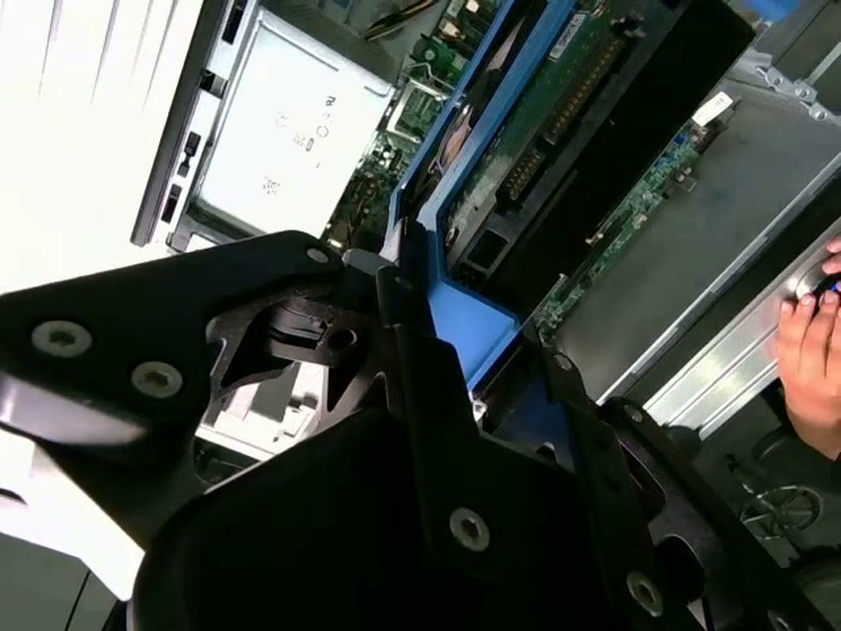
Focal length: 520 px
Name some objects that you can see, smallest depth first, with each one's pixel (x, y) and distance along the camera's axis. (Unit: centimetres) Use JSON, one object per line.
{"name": "green circuit board", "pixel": [586, 49], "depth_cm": 11.9}
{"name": "green circuit board", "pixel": [432, 69], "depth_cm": 40.0}
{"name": "green circuit board", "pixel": [673, 170], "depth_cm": 44.1}

